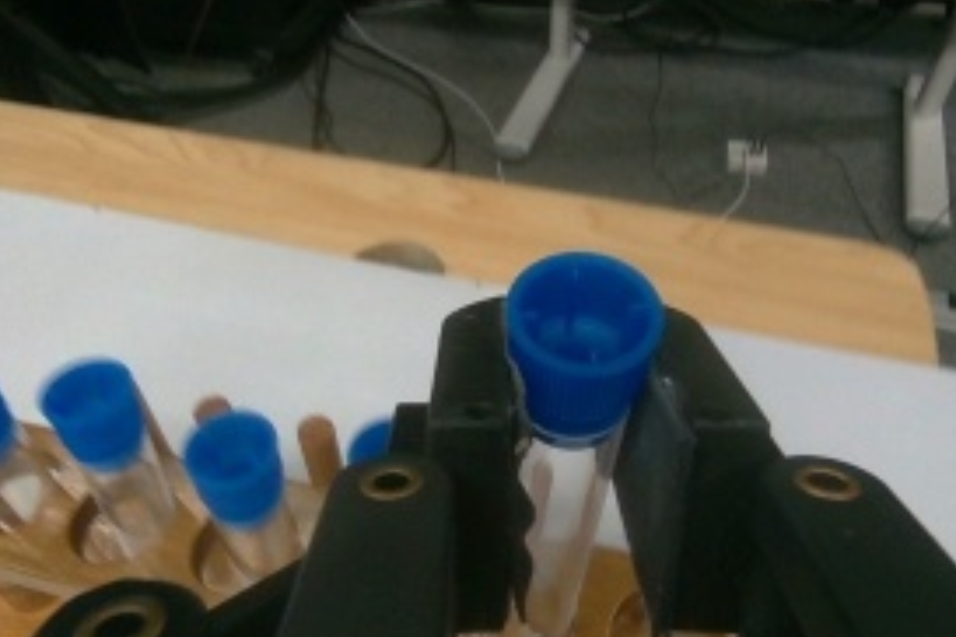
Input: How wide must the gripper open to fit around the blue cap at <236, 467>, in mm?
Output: 14 mm
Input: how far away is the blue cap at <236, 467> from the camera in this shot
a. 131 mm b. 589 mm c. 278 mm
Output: a. 131 mm
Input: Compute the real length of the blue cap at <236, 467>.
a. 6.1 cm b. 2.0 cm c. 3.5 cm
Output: b. 2.0 cm
